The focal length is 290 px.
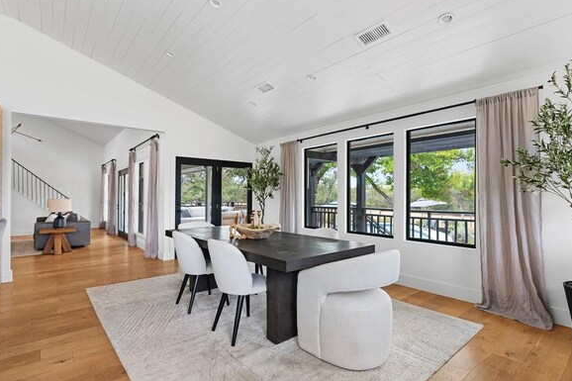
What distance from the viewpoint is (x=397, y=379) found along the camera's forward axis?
1.92 metres

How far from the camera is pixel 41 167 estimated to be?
30.1 feet

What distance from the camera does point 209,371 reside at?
196 centimetres

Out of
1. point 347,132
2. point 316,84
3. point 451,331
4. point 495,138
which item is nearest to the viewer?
point 451,331

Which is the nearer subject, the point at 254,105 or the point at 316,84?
the point at 316,84

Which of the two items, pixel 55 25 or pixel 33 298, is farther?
pixel 55 25

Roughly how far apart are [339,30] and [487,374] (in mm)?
3091

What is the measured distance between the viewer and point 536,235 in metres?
2.92

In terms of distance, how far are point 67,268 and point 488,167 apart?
613cm

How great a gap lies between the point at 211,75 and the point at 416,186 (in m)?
3.37

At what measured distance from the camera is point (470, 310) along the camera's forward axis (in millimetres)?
3200

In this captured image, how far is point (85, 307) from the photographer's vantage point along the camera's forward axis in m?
3.09

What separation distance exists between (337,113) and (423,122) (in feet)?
4.22

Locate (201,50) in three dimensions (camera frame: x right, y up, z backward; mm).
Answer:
(-1104, 1812, -3844)

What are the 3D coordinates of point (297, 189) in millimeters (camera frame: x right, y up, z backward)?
(214, 16, -5705)

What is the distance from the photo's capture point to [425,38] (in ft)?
9.25

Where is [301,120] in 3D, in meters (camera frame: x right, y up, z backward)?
(0.26, 1.23, -5.21)

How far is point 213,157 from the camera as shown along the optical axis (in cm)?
617

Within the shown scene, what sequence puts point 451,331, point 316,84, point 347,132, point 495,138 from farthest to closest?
point 347,132, point 316,84, point 495,138, point 451,331

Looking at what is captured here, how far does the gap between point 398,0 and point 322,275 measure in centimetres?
230

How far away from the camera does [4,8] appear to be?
3.97m

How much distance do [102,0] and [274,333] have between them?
410 cm

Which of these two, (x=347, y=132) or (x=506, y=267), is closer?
(x=506, y=267)
